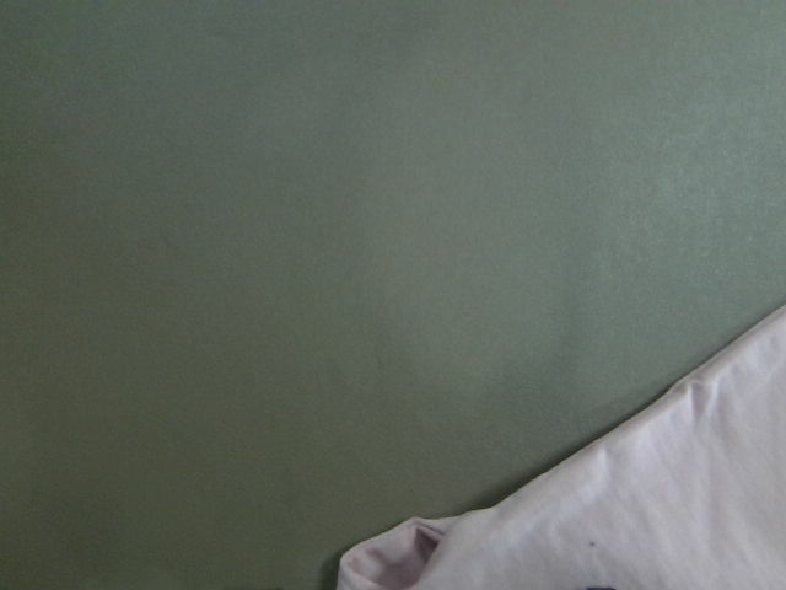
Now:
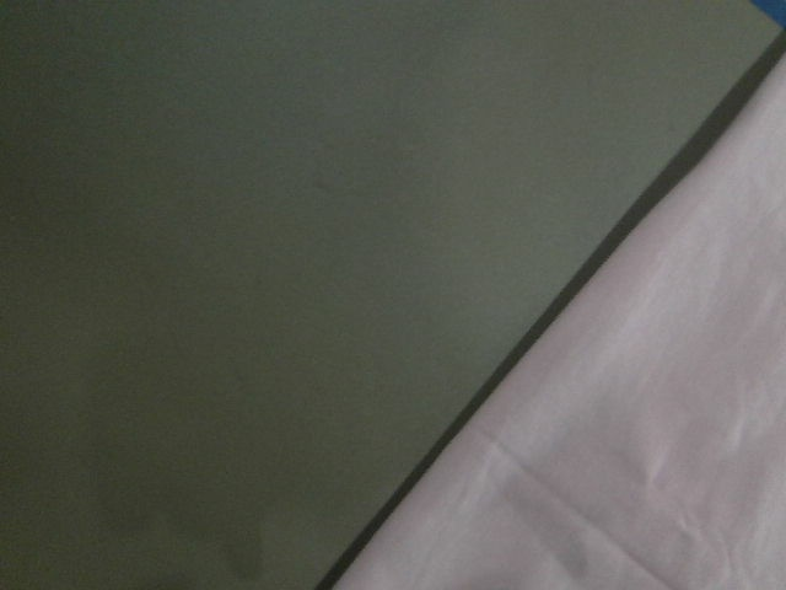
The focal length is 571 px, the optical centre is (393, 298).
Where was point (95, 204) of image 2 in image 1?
out of view
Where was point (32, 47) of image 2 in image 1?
out of view
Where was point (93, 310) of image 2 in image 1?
out of view
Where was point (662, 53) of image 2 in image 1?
out of view
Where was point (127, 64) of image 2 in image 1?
out of view
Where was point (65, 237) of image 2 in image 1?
out of view
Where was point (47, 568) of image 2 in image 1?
out of view
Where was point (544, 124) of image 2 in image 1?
out of view
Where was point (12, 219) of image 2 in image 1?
out of view
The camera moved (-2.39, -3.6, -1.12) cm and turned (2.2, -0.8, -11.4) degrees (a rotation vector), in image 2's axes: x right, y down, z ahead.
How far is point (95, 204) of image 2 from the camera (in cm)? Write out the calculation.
In image 1: out of view, so can't triangulate
Estimated depth ~ 18.2 cm
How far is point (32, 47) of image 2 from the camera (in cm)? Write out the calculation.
In image 1: out of view, so can't triangulate
Estimated depth ~ 18.9 cm
